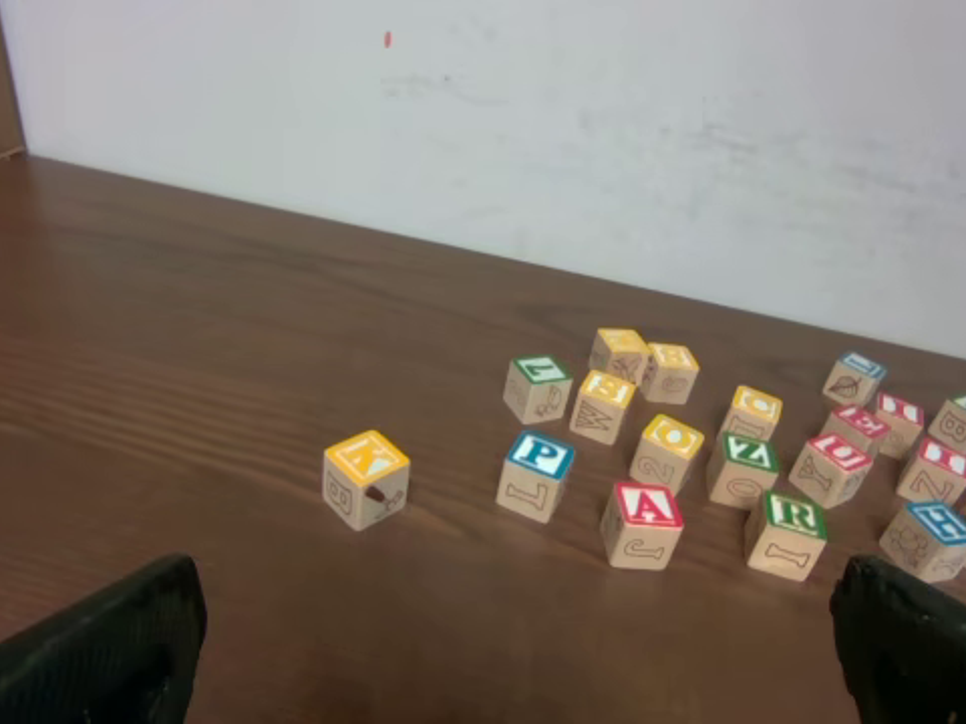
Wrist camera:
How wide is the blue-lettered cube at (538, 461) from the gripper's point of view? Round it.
Somewhere near 3 cm.
